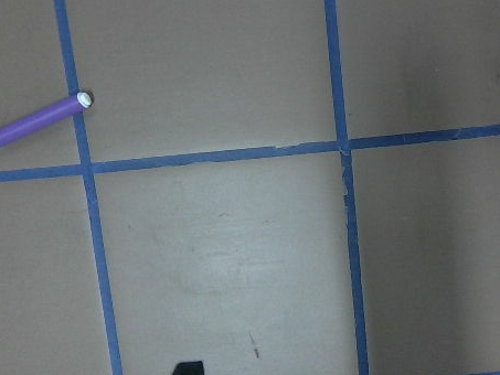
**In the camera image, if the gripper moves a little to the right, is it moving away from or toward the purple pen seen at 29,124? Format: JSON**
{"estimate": "away from"}

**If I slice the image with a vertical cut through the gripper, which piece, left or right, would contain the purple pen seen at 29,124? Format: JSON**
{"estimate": "left"}

